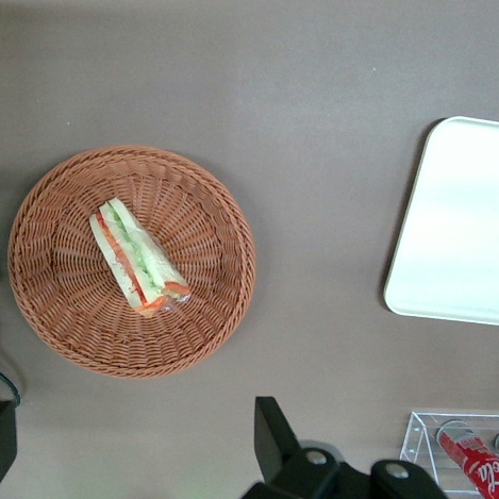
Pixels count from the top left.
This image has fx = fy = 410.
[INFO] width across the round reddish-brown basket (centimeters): 29.1
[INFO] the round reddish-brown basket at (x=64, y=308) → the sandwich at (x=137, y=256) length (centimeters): 15.8
